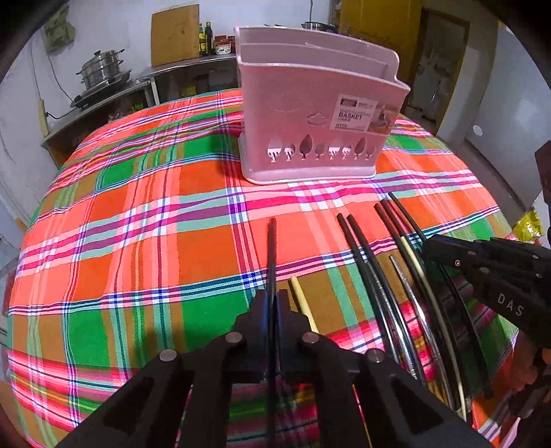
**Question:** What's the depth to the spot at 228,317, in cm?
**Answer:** 12.3 cm

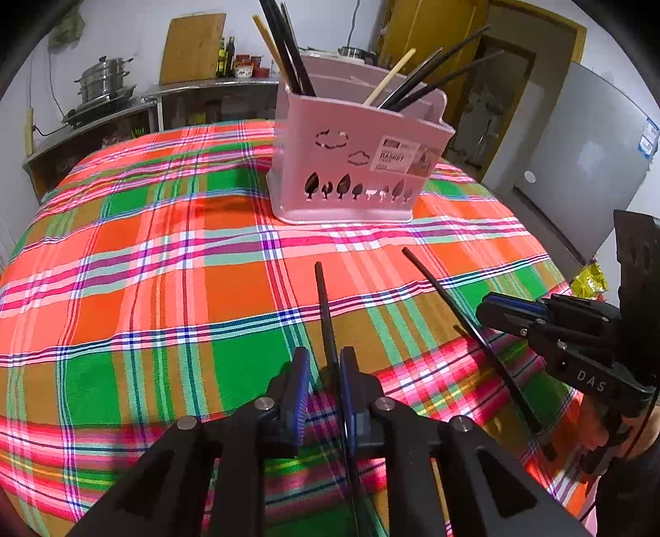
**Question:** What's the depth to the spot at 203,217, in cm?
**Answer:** 18.9 cm

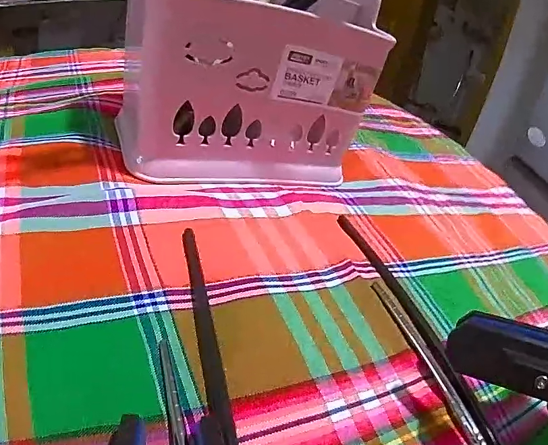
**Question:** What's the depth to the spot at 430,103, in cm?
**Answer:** 362.8 cm

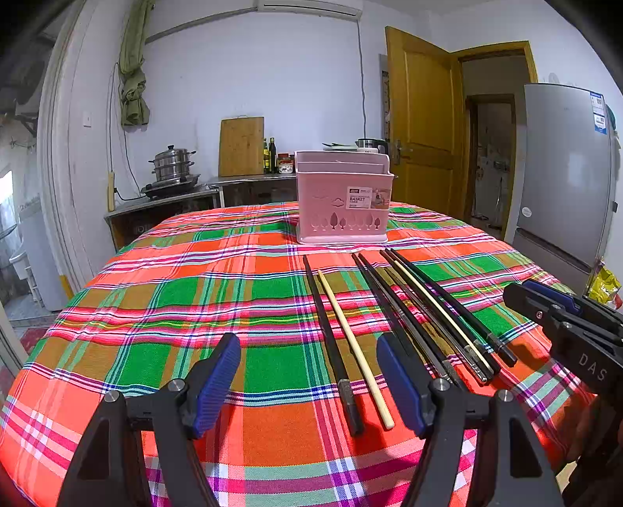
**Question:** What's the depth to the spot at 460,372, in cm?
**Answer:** 13.7 cm

